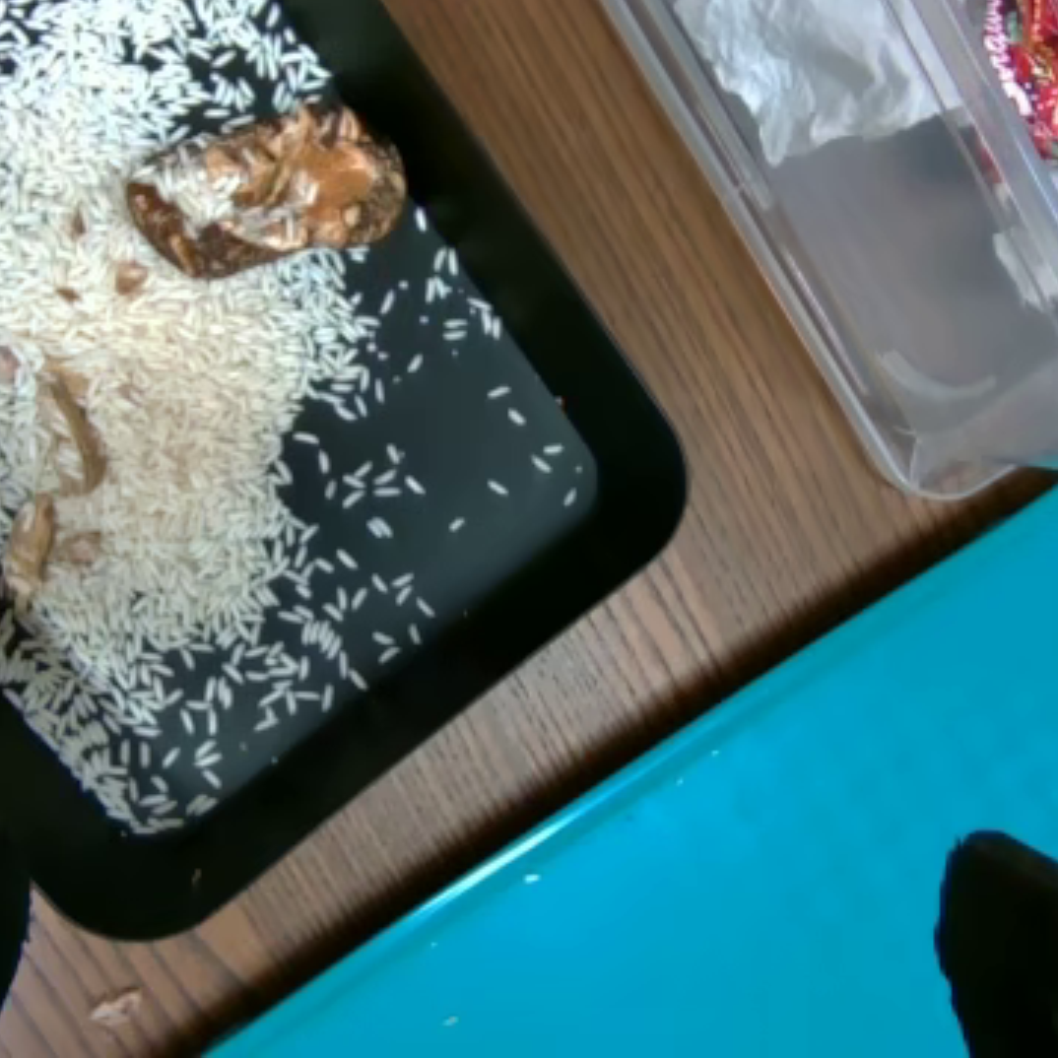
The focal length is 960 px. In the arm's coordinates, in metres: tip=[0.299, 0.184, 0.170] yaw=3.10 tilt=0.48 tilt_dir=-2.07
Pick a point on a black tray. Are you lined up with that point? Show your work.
Black tray: at (554, 554)
Spot straight below the gripper: (341, 630)
Offset right in the picture ≈ 0.059 m
Offset up in the picture ≈ 0.021 m
Picture right, in the arm's axes = (cos(yaw), sin(yaw)) = (cos(3.10), sin(3.10)) = (-0.999, 0.042)
Picture up, in the arm's axes = (-sin(yaw), cos(yaw)) = (-0.042, -0.999)
Move = offset right · picture right + offset up · picture up = 0.059 · (-0.999, 0.042) + 0.021 · (-0.042, -0.999) = (-0.060, -0.019) m
New position = tip + move = (0.299, 0.184) + (-0.060, -0.019) = (0.239, 0.165) m
Length of the move = √((-0.060)² + (-0.019)²) = 0.063 m
Lined up (within 0.02 m)? 0.063 ≥ 0.02, so no
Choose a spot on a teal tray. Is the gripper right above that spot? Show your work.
Teal tray: at (1053, 701)
Spot straight below the gripper: (341, 630)
Offset right in the picture ≈ 0.235 m
Offset up in the picture ≈ -0.028 m
Picture right, in the arm's axes = (cos(yaw), sin(yaw)) = (cos(3.10), sin(3.10)) = (-0.999, 0.042)
Picture up, in the arm's axes = (-sin(yaw), cos(yaw)) = (-0.042, -0.999)
Move = offset right · picture right + offset up · picture up = 0.235 · (-0.999, 0.042) + (-0.028) · (-0.042, -0.999) = (-0.234, 0.038) m
New position = tip + move = (0.299, 0.184) + (-0.234, 0.038) = (0.065, 0.222) m
Length of the move = √((-0.234)² + 0.038²) = 0.237 m
Lined up (within 0.02 m)? 0.237 ≥ 0.02, so no
